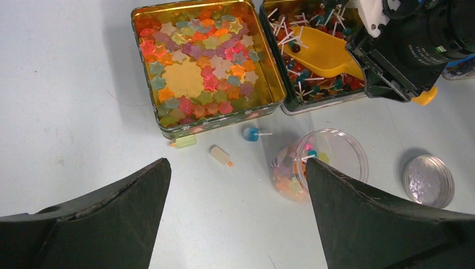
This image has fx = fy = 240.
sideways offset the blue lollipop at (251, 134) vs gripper Right 2.1 cm
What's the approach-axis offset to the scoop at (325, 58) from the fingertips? About 23.6 cm
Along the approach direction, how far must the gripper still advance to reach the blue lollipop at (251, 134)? About 14.0 cm
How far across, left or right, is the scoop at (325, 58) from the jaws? Right 13.3 cm
